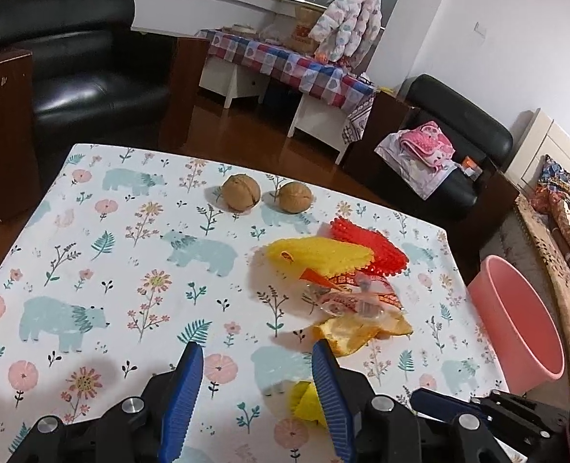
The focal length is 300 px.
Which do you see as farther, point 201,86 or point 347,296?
point 201,86

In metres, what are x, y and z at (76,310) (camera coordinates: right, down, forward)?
(-0.138, 0.048, 0.159)

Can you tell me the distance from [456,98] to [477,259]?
1.065 metres

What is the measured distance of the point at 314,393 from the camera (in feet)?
0.519

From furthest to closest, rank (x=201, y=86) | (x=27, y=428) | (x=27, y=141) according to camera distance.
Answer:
1. (x=201, y=86)
2. (x=27, y=141)
3. (x=27, y=428)

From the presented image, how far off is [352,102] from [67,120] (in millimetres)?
1370

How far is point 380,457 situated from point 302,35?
2138 mm

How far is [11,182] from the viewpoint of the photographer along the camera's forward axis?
622 millimetres

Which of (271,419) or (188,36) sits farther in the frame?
(188,36)

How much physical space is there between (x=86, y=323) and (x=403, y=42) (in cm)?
230.0

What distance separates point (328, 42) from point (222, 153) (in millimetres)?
1023

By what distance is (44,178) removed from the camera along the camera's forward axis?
728mm

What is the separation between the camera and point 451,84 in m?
1.722

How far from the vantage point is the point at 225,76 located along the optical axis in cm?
185.1

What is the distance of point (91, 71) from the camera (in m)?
0.948

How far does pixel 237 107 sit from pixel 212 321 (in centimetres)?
211.8

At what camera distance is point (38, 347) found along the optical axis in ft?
0.421

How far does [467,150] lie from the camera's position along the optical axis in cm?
161.6

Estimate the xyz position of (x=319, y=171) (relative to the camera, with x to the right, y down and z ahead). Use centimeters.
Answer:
(18.9, -32.8, 162.3)

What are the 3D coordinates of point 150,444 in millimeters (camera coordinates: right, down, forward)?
(-34, 54, 57)

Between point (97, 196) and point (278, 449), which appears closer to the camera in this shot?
point (278, 449)

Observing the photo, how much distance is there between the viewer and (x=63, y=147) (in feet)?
2.403

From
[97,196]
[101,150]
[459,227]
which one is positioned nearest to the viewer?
[97,196]
